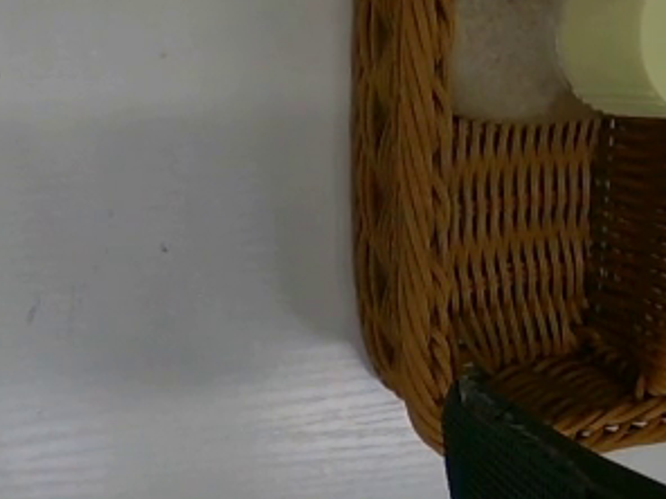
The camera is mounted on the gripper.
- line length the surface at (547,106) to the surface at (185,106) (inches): 4.6
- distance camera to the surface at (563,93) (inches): 10.3
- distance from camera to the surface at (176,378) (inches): 12.5
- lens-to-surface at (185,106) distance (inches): 11.7
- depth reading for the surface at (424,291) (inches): 10.9
